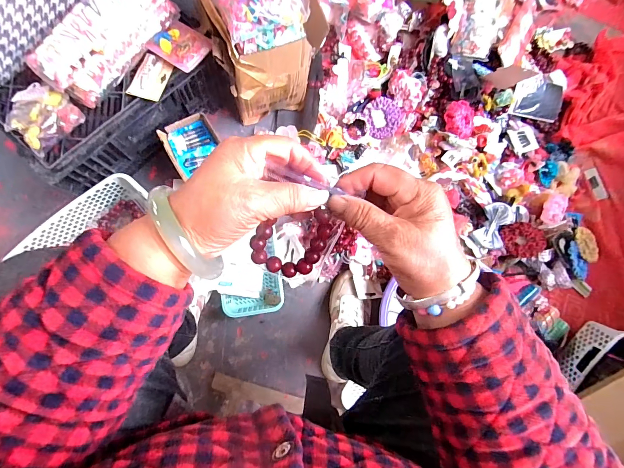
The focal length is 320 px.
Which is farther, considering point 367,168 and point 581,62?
point 581,62

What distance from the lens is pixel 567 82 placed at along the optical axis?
2.967 feet

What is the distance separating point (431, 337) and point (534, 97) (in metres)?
0.949

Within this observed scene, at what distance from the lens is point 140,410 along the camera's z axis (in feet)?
1.048

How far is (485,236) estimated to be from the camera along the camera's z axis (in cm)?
78.6

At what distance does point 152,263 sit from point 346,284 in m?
0.559

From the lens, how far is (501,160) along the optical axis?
84.5cm

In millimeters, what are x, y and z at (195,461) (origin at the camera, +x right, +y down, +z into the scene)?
(-72, 140, 200)

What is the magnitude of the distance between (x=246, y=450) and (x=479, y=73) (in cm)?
91.6

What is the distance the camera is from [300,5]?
526 mm

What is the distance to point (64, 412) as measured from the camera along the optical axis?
0.198 m

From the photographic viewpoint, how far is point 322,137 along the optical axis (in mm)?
776

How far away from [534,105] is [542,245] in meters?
0.400

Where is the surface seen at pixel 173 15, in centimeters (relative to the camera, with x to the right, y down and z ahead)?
(-24.4, -38.4, 56.1)

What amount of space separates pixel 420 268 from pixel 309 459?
0.152 m

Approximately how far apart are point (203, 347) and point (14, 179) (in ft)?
1.809

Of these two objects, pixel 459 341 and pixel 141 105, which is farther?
pixel 141 105

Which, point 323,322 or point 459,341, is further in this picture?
point 323,322

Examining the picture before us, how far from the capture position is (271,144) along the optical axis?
221 millimetres

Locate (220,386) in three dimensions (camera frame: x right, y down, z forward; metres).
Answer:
(-0.192, 0.319, 0.675)

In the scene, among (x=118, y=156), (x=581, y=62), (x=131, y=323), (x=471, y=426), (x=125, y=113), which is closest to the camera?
(x=131, y=323)

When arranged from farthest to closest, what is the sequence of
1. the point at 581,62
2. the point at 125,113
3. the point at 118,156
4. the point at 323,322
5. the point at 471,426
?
the point at 581,62 > the point at 323,322 > the point at 118,156 > the point at 125,113 > the point at 471,426

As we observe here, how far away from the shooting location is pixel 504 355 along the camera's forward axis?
0.709ft
